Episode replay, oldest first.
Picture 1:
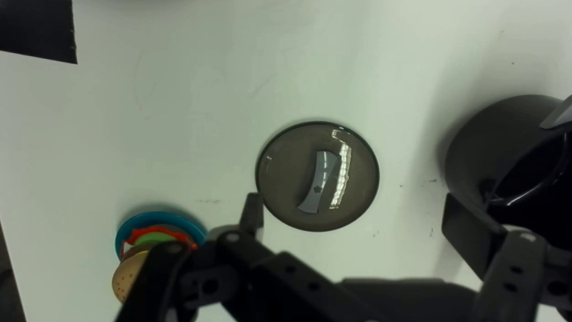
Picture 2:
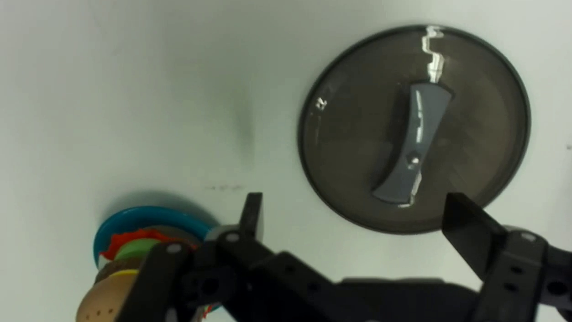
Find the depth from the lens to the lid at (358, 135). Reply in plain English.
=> From the lens, the lid at (358, 135) is about 181mm away.
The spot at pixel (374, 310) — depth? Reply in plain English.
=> Seen from the camera, the spot at pixel (374, 310) lies at a depth of 76mm.
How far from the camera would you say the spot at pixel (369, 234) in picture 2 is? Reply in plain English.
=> The camera sees the spot at pixel (369, 234) in picture 2 at a depth of 209mm.
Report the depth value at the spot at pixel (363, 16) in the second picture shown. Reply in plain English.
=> Along the camera's viewing axis, the spot at pixel (363, 16) in the second picture shown is 156mm out.
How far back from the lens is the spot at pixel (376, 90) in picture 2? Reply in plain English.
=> Along the camera's viewing axis, the spot at pixel (376, 90) in picture 2 is 169mm out.
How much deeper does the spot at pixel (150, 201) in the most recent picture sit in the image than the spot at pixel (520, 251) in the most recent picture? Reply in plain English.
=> The spot at pixel (150, 201) in the most recent picture is farther from the camera than the spot at pixel (520, 251) in the most recent picture by 114mm.
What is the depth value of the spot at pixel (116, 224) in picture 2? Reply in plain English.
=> The distance between the lens and the spot at pixel (116, 224) in picture 2 is 213mm.
